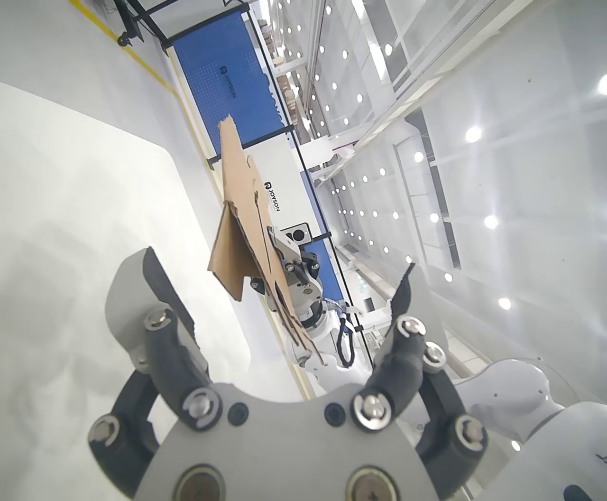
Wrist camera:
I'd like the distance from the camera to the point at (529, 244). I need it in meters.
about 3.195 meters

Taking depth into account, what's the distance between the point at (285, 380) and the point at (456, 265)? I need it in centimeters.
about 424.0 centimeters

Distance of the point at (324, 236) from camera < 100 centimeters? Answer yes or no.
no

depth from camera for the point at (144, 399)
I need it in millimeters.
about 73 millimeters

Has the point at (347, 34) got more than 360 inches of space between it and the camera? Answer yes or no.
no

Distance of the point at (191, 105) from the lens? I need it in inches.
about 110.8 inches

